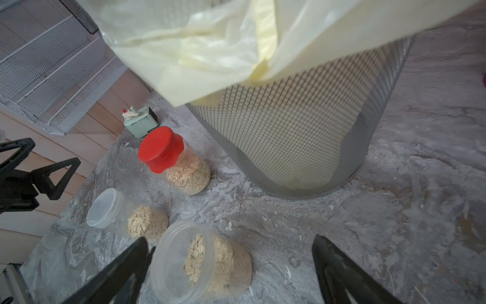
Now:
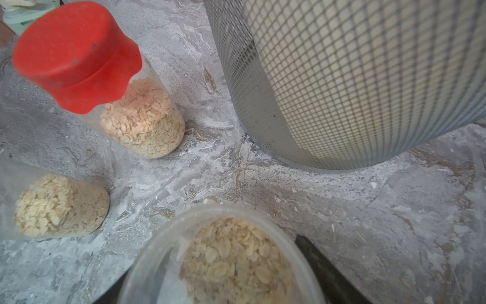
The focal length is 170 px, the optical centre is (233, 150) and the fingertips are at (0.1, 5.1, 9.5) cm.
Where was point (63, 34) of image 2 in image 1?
[154, 143]
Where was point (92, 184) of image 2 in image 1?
[160, 211]
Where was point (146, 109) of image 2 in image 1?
[187, 167]
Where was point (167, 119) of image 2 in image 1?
[198, 171]
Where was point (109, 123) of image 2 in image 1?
[170, 176]
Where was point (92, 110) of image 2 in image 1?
[163, 171]
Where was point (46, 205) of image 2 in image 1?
[140, 220]
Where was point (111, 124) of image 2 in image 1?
[170, 176]
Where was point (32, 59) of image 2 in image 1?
[145, 155]
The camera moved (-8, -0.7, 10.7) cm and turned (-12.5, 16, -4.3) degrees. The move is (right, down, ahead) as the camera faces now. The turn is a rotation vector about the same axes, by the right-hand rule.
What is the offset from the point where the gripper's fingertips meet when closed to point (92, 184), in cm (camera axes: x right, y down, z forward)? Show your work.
Same point in image 1: (160, 211)
Lens distortion: small, but non-square pixels can throw off triangulation
Depth by eye ~ 19.4 cm
Right of the camera ~ -16.0 cm
Down from the camera ~ 3.7 cm
From the fingertips = (right, down, depth) - fingertips = (-16.0, 3.7, 19.4) - (0.1, 5.1, 9.5) = (-16.1, -1.4, 9.9) cm
Between the fingers? no
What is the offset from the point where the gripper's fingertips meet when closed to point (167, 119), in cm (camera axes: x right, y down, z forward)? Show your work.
Same point in image 1: (198, 171)
Lens distortion: small
Without the rotation = (198, 171) rotated by (12.5, -16, 4.3) degrees = (144, 129)
Disparity in x = 144 - 167 = -23 px
Pixels from centre = 144 - 233 = -89 px
Depth = (focal length * move right - pixels from centre * move ahead) / disparity = (170 * (-8) - (-89) * 10.7) / (-23) = (-1360 - (-952.3)) / (-23) = -407.7 / (-23) = 17.7 cm
Right of the camera ~ -6.8 cm
Down from the camera ~ -2.9 cm
From the fingertips = (right, down, depth) - fingertips = (-6.8, -2.9, 17.7) - (0.1, 5.1, 9.5) = (-6.9, -8.0, 8.2) cm
Between the fingers? no
